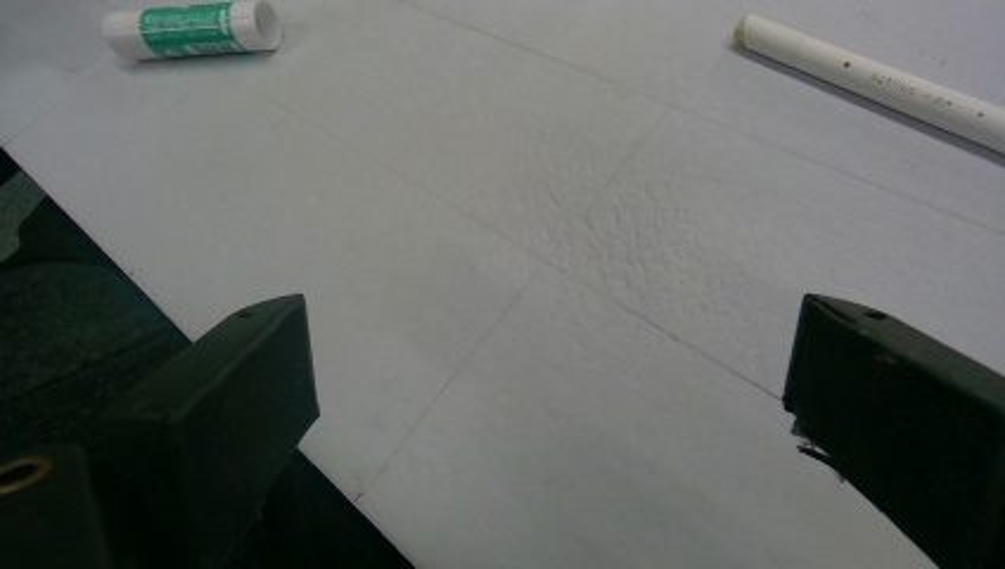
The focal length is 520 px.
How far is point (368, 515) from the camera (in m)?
0.17
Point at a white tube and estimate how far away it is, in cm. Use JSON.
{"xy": [205, 29], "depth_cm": 27.4}
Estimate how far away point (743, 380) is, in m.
0.17
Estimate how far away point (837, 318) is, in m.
0.08
